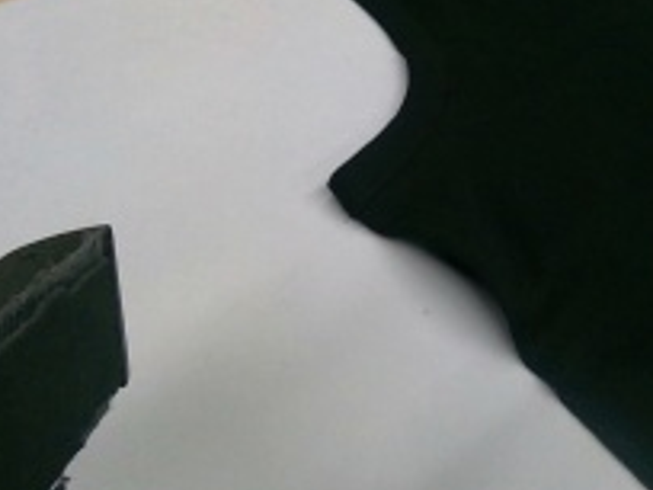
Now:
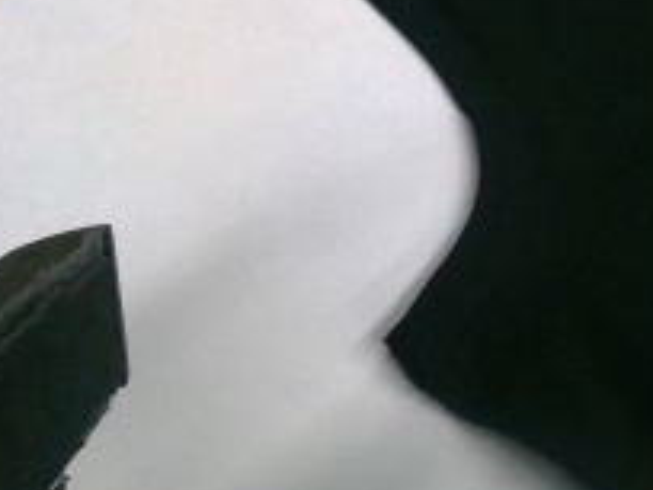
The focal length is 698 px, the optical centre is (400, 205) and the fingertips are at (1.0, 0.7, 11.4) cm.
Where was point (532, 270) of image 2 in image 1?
[440, 146]
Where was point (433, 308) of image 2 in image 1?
[363, 165]
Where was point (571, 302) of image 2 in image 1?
[467, 166]
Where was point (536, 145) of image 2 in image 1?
[453, 72]
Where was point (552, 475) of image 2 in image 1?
[440, 266]
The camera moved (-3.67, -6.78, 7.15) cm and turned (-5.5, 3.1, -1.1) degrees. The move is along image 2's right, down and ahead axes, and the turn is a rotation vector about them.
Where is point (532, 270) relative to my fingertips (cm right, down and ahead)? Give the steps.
In image 1: (440, 146)
Lens distortion: small
With the camera's turn undone = (440, 146) rotated by (5.5, -3.1, 1.1) degrees = (404, 78)
Shift in y = 78 - 270 = -192 px
Pixels from centre = 78 - 205 = -127 px
Depth = (focal length · move down - pixels from centre · move ahead) / shift = (698 · (-6.78) - (-127) · 7.15) / (-192) = (-4732.44 - (-908.05)) / (-192) = -3824.39 / (-192) = 19.9 cm
Right of the camera = (x - centre x) · depth / focal length = (532 - 400) · 19.9 / 698 = 3.8 cm
Down from the camera = (y - centre y) · depth / focal length = (270 - 205) · 19.9 / 698 = 1.9 cm
From the fingertips = (right, down, depth) - fingertips = (3.8, 1.9, 19.9) - (1.0, 0.7, 11.4) = (2.8, 1.2, 8.5) cm
Would the fingertips close on that exact spot? no
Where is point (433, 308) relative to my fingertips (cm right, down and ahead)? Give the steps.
In image 1: (363, 165)
Lens distortion: small
With the camera's turn undone = (363, 165) rotated by (5.5, -3.1, 1.1) degrees = (326, 96)
Shift in y = 96 - 308 = -212 px
Pixels from centre = 96 - 205 = -109 px
Depth = (focal length · move down - pixels from centre · move ahead) / shift = (698 · (-6.78) - (-109) · 7.15) / (-212) = (-4732.44 - (-779.35)) / (-212) = -3953.09 / (-212) = 18.6 cm
Right of the camera = (x - centre x) · depth / focal length = (433 - 400) · 18.6 / 698 = 0.9 cm
Down from the camera = (y - centre y) · depth / focal length = (308 - 205) · 18.6 / 698 = 2.7 cm
From the fingertips = (right, down, depth) - fingertips = (0.9, 2.7, 18.6) - (1.0, 0.7, 11.4) = (-0.1, 2.0, 7.2) cm
Would the fingertips close on that exact spot? no
